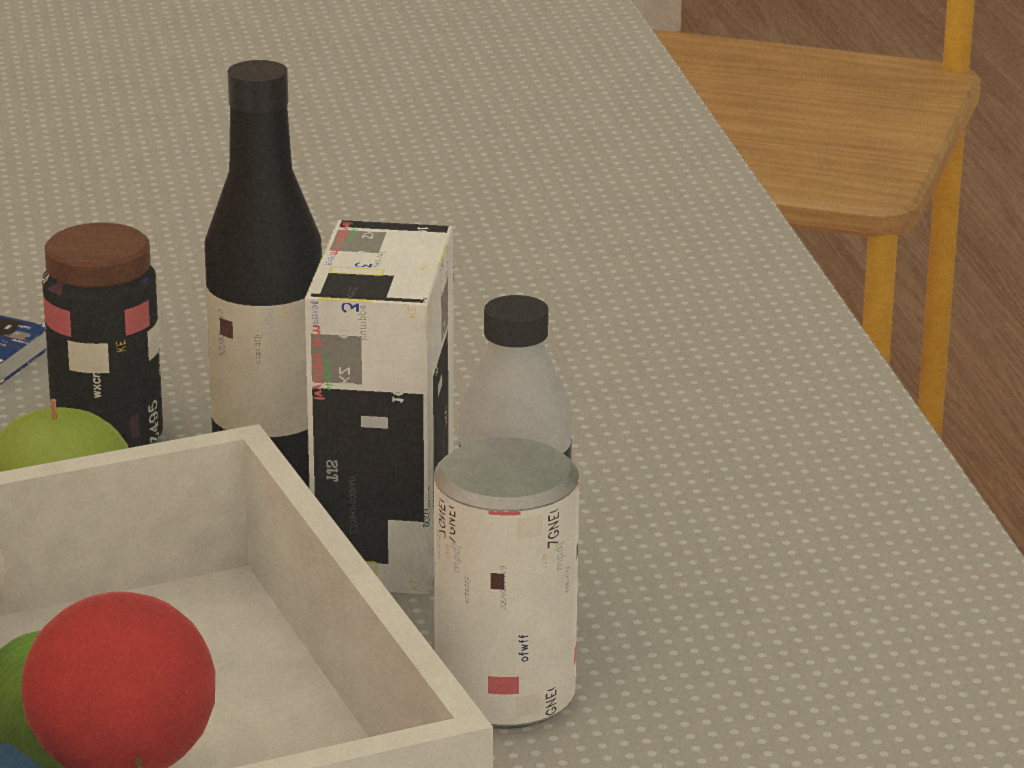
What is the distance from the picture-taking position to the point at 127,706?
1310mm

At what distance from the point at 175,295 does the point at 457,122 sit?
32.5 centimetres

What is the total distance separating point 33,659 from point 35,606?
0.215 meters

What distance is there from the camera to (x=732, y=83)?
3268mm

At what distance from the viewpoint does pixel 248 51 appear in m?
2.248

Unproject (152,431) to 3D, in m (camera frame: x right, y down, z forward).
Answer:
(-0.194, 0.026, 1.692)

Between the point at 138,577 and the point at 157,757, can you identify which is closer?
the point at 157,757

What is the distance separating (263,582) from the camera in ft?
5.121

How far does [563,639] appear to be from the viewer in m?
1.444

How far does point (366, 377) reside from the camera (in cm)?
151.2

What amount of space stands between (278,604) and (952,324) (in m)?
2.376

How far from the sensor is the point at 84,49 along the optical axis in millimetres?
2250

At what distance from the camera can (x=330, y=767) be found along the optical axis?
1.293m

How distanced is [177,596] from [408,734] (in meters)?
0.274

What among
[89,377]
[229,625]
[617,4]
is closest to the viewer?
[229,625]

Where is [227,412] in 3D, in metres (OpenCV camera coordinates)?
(-0.148, 0.015, 1.629)

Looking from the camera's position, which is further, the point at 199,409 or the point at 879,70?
the point at 879,70
